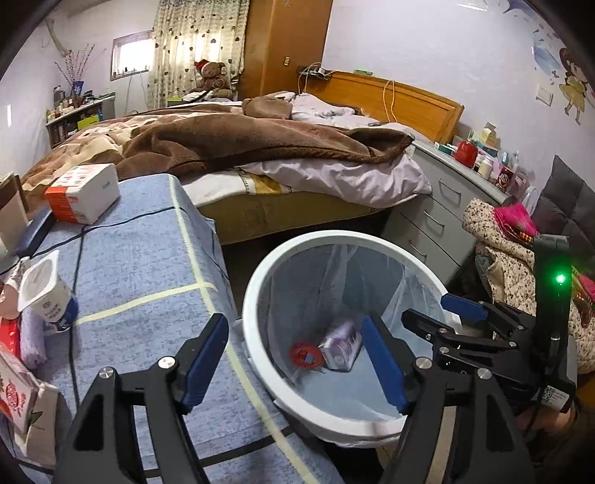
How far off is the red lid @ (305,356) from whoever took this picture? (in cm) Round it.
31

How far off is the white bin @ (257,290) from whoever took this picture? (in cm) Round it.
21

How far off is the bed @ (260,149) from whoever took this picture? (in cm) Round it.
59

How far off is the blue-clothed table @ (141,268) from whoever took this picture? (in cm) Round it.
21

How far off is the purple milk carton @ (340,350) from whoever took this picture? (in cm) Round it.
30

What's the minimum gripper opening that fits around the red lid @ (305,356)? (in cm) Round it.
5

